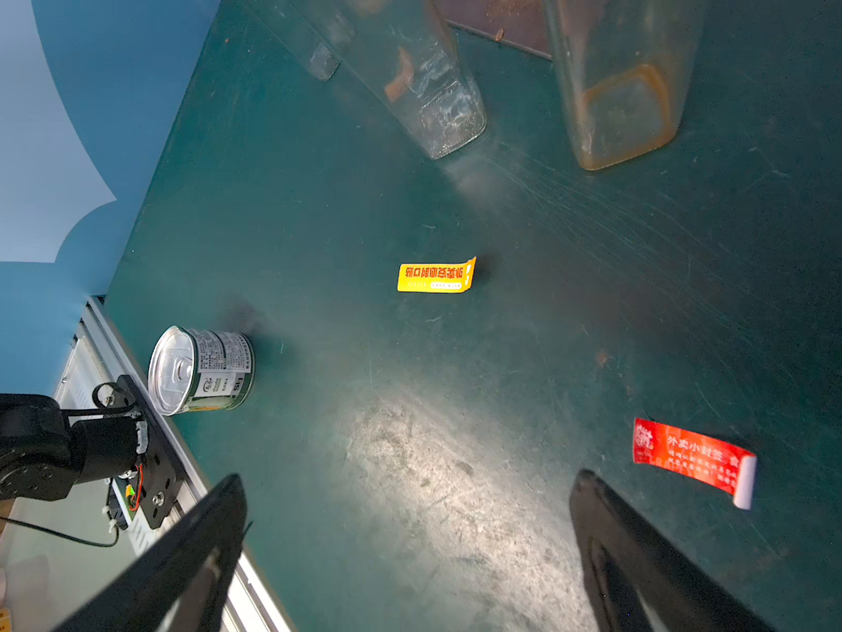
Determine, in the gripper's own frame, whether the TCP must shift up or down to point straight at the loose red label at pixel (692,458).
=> down
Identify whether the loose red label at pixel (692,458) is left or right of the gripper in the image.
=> right
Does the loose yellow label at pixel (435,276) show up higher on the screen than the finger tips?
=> yes
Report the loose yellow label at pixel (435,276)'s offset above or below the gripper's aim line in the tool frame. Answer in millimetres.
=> 20 down
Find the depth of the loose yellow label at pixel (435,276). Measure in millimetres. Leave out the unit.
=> 274
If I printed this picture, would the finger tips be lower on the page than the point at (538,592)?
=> no
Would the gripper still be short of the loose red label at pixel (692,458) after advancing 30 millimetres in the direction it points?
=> yes
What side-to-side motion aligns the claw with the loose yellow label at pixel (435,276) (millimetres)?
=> 26 right
